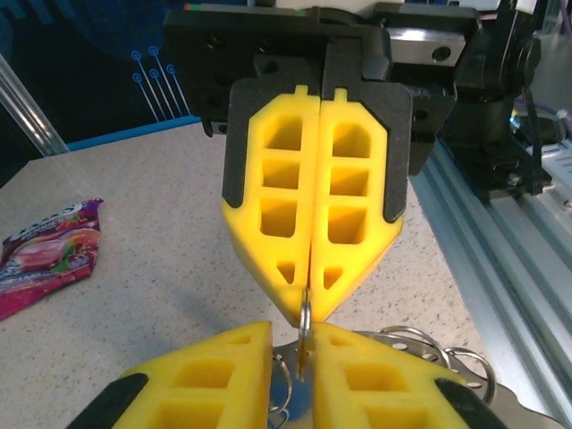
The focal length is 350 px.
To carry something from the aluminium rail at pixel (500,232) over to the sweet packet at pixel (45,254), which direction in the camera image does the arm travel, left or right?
left
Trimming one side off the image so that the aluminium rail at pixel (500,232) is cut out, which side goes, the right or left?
right
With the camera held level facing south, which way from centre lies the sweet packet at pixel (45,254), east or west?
east
